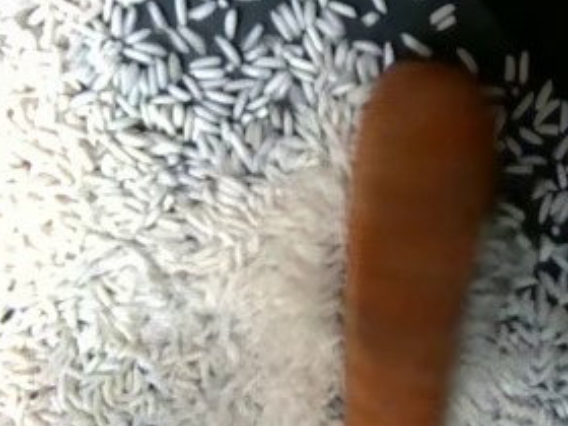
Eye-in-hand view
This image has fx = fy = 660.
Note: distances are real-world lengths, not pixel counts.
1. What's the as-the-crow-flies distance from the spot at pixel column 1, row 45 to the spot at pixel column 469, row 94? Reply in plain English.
Best guess: 0.097m.
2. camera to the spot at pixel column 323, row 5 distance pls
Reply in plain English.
The camera is 0.139m from the spot at pixel column 323, row 5.
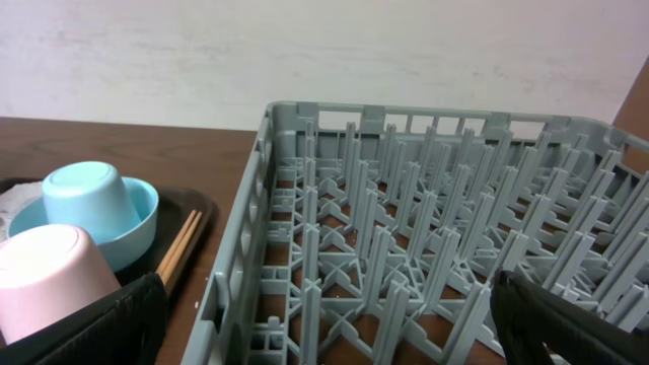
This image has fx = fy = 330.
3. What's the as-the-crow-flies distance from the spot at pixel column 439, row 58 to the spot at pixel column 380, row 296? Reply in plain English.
Best guess: 0.418m.
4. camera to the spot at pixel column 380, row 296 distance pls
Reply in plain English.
The camera is 0.289m from the spot at pixel column 380, row 296.
